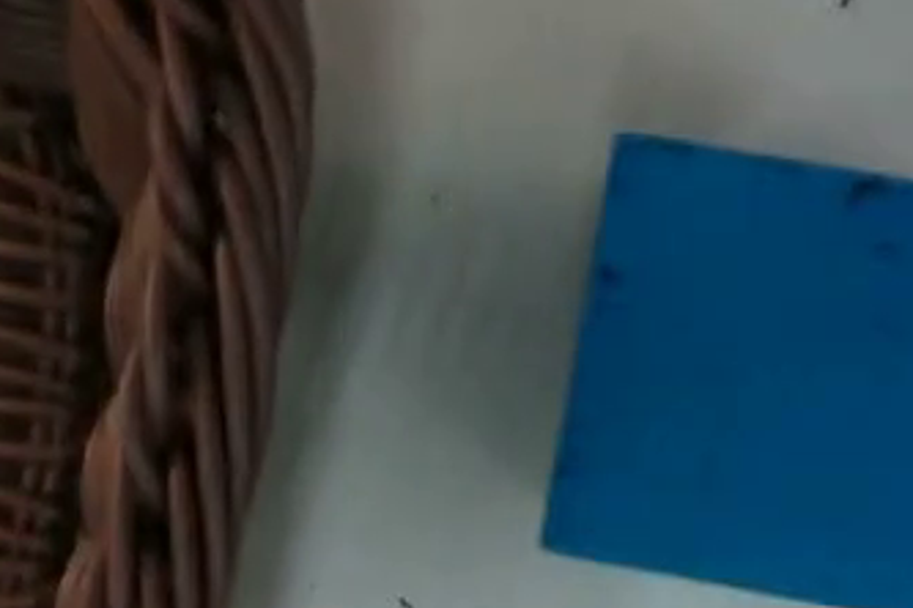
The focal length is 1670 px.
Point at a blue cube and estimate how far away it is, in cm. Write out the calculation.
Pixel: (796, 376)
Edges: (754, 587), (835, 168)
Apparent size = sqrt((835 - 754)^2 + (587 - 168)^2) = 427 px
Real size ≈ 4.8 cm
Depth = focal length * real size / apparent size = 1670 * 4.8 / 427 = 18.8 cm
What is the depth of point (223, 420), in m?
0.18
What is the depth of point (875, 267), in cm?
18.7
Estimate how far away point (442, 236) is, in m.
0.24
